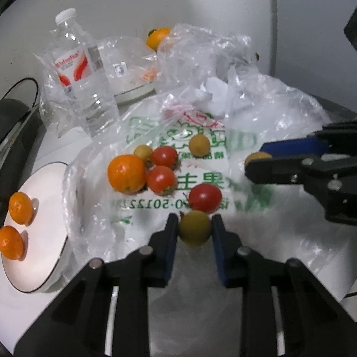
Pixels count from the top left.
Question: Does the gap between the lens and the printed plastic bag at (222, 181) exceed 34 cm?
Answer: No.

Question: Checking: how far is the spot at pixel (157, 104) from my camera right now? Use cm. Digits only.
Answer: 20.2

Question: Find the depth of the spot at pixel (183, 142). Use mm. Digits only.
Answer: 212

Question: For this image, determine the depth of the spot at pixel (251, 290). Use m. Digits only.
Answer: 0.050

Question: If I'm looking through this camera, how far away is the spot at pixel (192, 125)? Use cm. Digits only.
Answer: 22.3

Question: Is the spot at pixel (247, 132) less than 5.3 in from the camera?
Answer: No.

